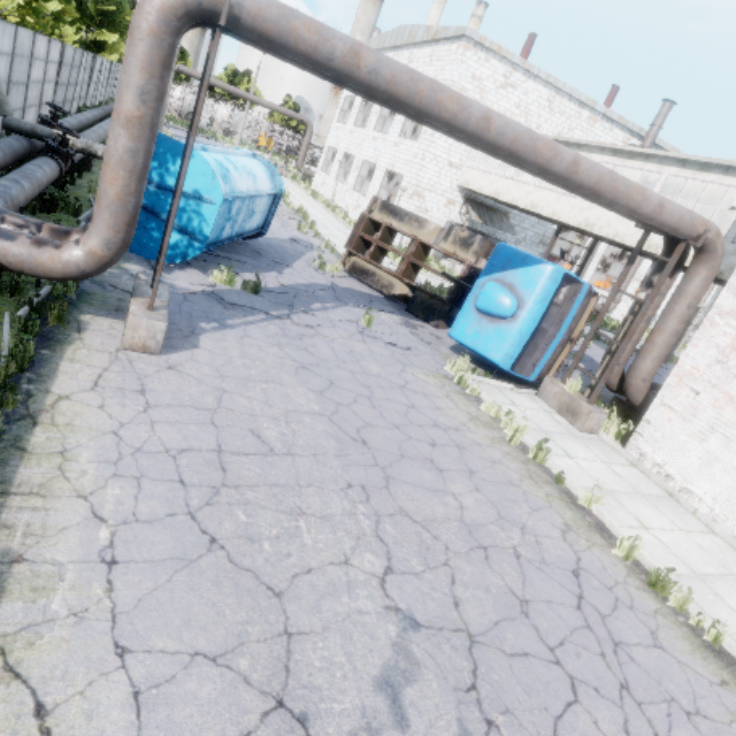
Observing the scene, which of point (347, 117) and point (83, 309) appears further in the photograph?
point (347, 117)

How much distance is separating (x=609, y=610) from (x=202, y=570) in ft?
16.5

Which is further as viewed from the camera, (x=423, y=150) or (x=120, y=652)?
(x=423, y=150)

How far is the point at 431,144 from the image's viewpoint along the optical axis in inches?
1052

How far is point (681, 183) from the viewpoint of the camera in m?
20.1

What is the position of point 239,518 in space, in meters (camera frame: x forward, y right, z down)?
(5.66, -1.39, 1.61)

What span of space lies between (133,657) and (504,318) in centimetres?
1073

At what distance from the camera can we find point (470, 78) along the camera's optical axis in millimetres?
25724

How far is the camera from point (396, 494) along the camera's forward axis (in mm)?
7183

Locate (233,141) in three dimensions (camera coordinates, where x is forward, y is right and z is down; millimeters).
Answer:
(58677, -15719, -26489)

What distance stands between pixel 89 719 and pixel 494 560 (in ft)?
15.3

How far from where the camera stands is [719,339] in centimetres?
1067

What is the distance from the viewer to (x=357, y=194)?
33.9 m

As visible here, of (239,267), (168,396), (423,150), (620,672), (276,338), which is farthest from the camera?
(423,150)

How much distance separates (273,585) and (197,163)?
9.54m

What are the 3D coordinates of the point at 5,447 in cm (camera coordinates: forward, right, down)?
(530, -371, 80)

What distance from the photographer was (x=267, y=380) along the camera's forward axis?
347 inches

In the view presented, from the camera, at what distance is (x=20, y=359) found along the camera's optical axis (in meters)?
6.43

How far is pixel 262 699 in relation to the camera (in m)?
4.06

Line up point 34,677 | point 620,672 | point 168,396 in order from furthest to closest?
point 168,396 > point 620,672 > point 34,677

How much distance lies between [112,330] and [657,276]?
39.4 feet

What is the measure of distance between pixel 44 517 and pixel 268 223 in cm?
1382

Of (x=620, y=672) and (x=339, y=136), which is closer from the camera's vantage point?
(x=620, y=672)
